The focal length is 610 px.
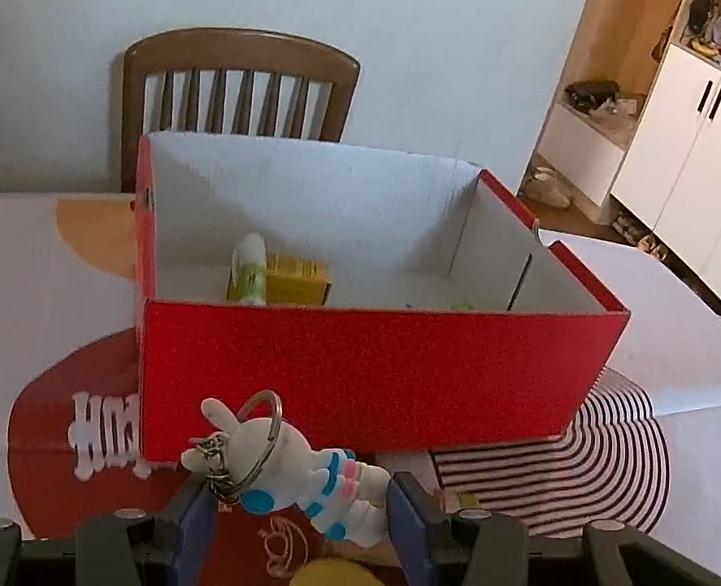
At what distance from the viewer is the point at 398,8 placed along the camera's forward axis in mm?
1118

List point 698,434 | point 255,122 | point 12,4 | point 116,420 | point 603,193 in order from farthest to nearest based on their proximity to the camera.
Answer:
point 603,193, point 255,122, point 12,4, point 698,434, point 116,420

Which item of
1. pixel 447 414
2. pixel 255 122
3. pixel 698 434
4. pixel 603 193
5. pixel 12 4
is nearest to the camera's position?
pixel 447 414

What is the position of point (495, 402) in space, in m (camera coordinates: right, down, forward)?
(0.080, 0.063, 0.347)

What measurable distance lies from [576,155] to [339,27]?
211.6 centimetres

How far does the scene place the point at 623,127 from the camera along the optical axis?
8.830 feet

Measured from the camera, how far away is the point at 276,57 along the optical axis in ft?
3.524

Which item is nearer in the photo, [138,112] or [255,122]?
[138,112]

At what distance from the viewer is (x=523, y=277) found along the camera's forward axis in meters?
0.443

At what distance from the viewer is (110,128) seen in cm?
107.5

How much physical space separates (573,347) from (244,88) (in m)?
0.960

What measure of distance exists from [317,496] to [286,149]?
0.336 m

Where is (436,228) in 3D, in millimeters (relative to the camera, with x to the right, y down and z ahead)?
(66, -55, 518)

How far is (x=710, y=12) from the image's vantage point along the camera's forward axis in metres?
2.186

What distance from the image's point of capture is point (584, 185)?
9.387ft

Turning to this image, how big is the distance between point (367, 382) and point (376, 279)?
0.698 feet

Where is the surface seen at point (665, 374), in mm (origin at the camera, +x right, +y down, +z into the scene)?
(284, 70, 511)

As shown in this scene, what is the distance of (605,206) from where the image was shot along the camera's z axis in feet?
8.994

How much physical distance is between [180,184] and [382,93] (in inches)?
34.92

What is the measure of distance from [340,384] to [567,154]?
2.966m

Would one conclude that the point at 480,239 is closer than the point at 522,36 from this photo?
Yes

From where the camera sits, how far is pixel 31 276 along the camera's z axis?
0.401m

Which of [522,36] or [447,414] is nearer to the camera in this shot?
[447,414]
